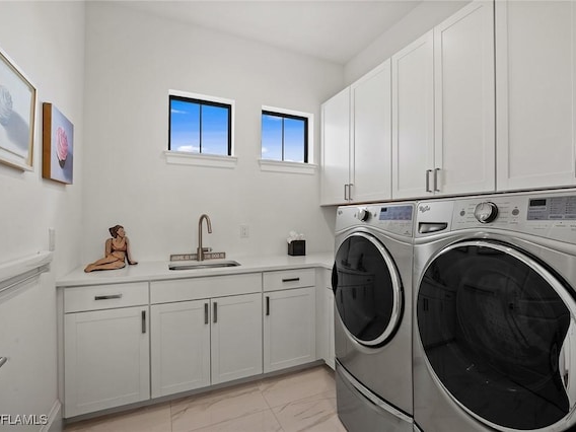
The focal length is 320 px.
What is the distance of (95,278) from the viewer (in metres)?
1.86

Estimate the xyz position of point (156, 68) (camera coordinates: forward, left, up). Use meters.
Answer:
(2.55, 1.03, 1.17)

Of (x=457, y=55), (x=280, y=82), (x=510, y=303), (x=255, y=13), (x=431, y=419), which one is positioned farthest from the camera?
(x=280, y=82)

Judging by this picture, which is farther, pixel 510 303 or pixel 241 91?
pixel 241 91

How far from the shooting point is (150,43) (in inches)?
99.9

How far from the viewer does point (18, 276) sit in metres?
1.25

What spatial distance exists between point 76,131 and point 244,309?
5.48 feet

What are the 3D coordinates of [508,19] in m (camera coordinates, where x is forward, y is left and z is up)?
(1.42, -1.03, 0.91)

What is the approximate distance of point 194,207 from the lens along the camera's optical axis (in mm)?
2648

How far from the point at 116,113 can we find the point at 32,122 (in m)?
1.04

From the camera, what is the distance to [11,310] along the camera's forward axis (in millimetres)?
1255

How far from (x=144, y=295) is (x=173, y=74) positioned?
5.74 ft

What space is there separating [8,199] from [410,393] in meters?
1.80

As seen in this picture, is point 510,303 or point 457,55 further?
point 457,55

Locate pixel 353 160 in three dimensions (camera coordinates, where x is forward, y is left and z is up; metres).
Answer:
(2.57, -0.54, 0.45)

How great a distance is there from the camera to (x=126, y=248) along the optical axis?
229 cm

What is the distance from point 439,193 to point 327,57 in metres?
2.03

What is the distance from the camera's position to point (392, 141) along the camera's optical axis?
213 centimetres

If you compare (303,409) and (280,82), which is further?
(280,82)

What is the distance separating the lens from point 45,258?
1468mm

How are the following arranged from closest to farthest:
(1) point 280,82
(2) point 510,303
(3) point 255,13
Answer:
1. (2) point 510,303
2. (3) point 255,13
3. (1) point 280,82

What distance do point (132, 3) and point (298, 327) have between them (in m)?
2.73

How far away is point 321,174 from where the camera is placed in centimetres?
309
